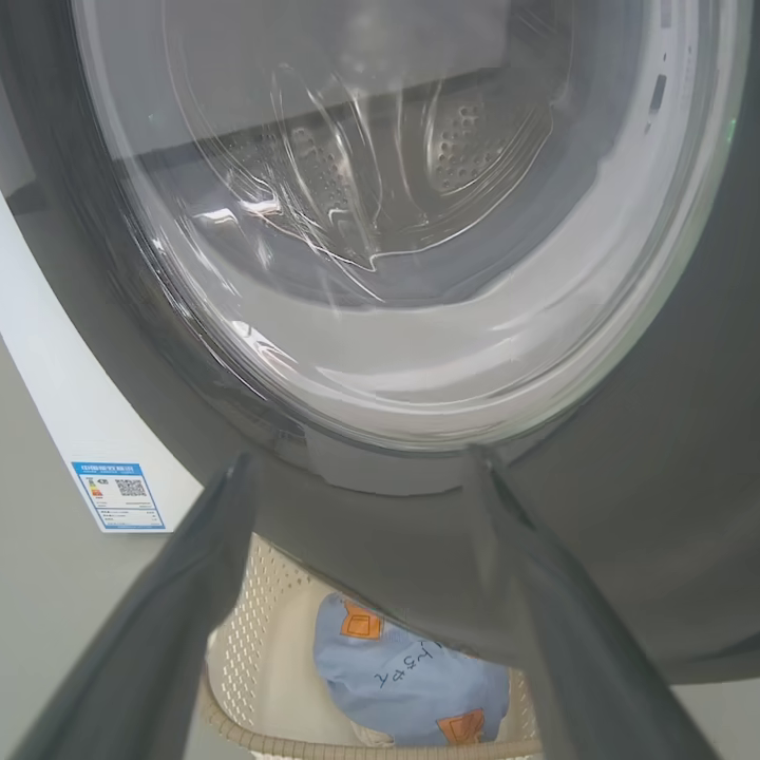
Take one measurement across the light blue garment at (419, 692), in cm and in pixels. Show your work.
True span ≈ 15.5 cm
Opposite edges: (314, 646), (498, 727)
Apparent span = √((498 - 314)² + (727 - 646)²) = 201 px
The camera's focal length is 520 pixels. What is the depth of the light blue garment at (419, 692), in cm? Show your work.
Depth = focal length · true span / apparent span = 520 · 15.5 / 201 = 40.1 cm
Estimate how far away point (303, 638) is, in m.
0.515
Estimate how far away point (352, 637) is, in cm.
43.0
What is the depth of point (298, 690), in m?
0.474
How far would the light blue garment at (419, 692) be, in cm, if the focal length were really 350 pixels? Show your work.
Depth = focal length · true span / apparent span = 350 · 15.5 / 201 = 27.0 cm
